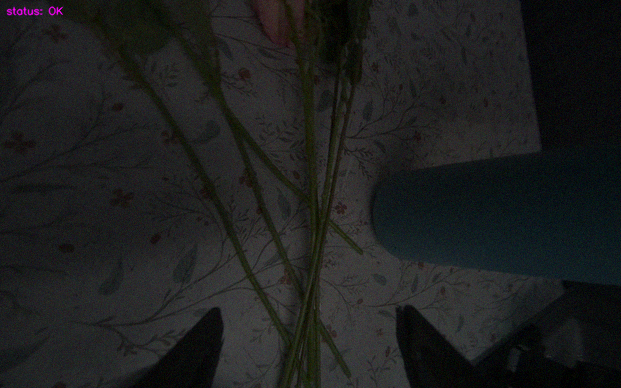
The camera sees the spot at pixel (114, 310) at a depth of 6.0 in.
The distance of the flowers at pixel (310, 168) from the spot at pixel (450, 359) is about 6.6 in.
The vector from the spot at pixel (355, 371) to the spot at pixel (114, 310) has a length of 9.0 in.
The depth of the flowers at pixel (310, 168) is 8.3 in.
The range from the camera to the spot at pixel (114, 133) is 6.4 in.
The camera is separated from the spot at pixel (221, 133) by 7.7 in.
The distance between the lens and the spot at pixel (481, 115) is 15.3 in.
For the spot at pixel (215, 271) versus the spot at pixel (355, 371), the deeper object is the spot at pixel (355, 371).
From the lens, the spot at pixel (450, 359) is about 2.5 in away.
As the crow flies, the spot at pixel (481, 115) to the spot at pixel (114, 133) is 20.2 in.
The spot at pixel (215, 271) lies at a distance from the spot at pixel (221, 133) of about 4.4 in.
